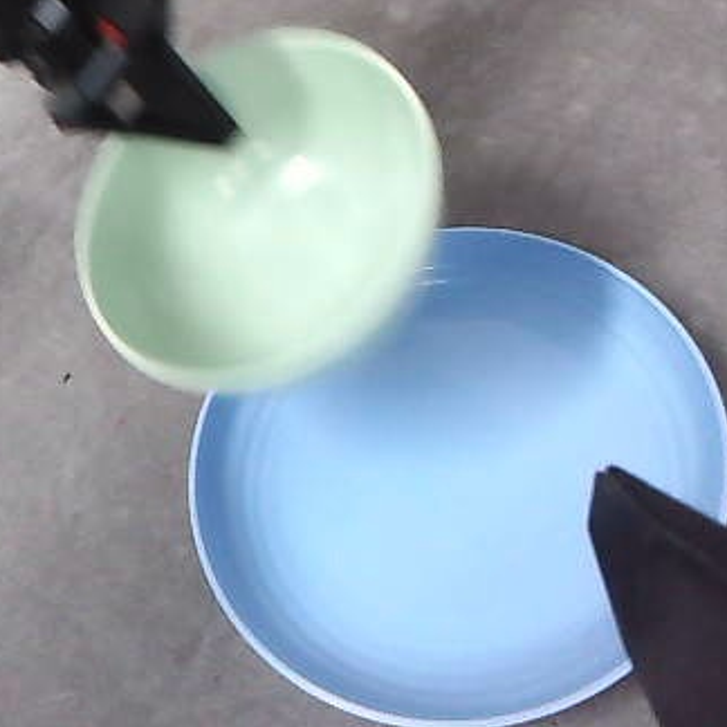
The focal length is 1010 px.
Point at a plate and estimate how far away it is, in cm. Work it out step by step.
Pixel: (391, 503)
Edges: (257, 649), (690, 341)
Span in the image = √((690 - 257)² + (649 - 341)²) = 531 px
Physical span ≈ 19.1 cm
Depth = focal length · physical span / span in the image = 1010 · 19.1 / 531 = 36.3 cm
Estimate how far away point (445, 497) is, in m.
0.387
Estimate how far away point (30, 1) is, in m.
0.336
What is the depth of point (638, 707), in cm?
33.0
